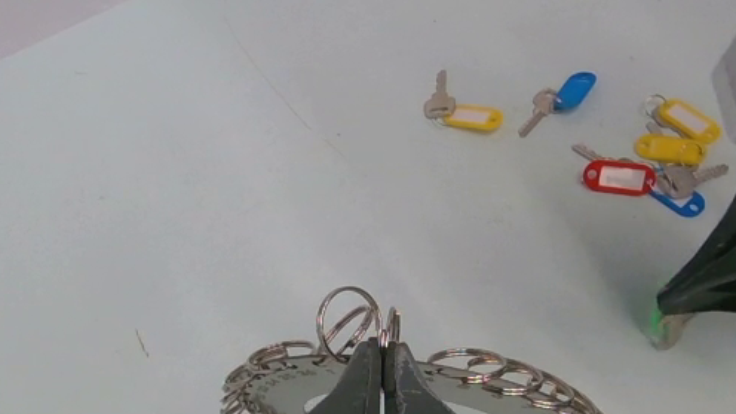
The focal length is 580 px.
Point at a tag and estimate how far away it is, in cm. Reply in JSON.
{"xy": [607, 177], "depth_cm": 41.3}
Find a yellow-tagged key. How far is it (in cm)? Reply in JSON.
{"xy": [667, 149], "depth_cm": 42.1}
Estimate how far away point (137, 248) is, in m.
0.44
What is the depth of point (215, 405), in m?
0.37
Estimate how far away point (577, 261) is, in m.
0.39
